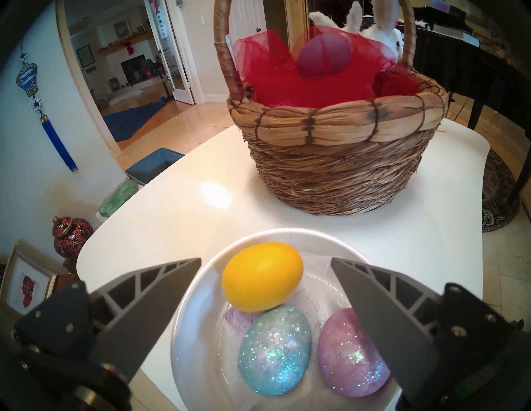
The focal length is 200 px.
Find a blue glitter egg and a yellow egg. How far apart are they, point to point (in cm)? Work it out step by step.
Blue glitter egg: pixel (275, 348), depth: about 9.9 cm
Yellow egg: pixel (262, 274), depth: about 11.4 cm
Offset across the image: about 3.6 cm
Depth offset = 11.4 - 9.9 = 1.5 cm
Distance = sqrt(offset across the image^2 + depth offset^2) = sqrt(3.6^2 + 1.5^2) = 3.9 cm
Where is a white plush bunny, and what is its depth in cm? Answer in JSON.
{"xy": [373, 33], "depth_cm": 20.1}
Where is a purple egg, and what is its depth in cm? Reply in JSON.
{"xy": [327, 55], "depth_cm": 16.4}
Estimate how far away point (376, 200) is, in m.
0.205
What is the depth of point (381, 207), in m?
0.225
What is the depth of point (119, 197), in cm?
105.9
